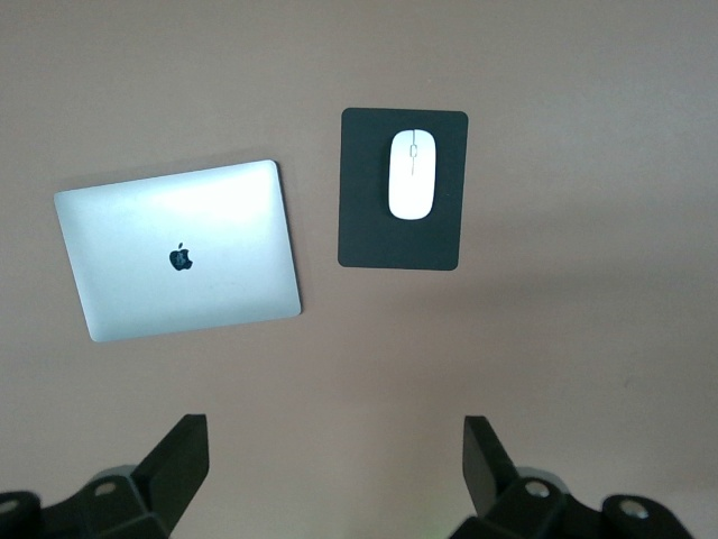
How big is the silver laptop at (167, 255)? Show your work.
Real size ≈ 30.7 cm
Opposite edges: (72, 270), (288, 236)
Apparent size = √((288 − 72)² + (270 − 236)²) = 219 px
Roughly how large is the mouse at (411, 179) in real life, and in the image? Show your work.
Real size ≈ 11.3 cm
Opposite edges: (410, 219), (413, 129)
Apparent size = √((413 − 410)² + (219 − 129)²) = 90 px
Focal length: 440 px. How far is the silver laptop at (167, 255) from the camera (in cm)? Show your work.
Depth = focal length × real size ÷ apparent size = 440 × 30.7 ÷ 219 = 61.7 cm
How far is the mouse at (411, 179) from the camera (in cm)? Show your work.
Depth = focal length × real size ÷ apparent size = 440 × 11.3 ÷ 90 = 55.2 cm
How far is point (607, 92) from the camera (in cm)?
55.6
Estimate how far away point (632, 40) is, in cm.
54.5
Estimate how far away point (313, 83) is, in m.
0.56
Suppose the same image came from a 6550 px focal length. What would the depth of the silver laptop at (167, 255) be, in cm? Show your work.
Depth = focal length × real size ÷ apparent size = 6550 × 30.7 ÷ 219 = 918.2 cm
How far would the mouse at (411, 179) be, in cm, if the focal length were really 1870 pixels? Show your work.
Depth = focal length × real size ÷ apparent size = 1870 × 11.3 ÷ 90 = 234.8 cm
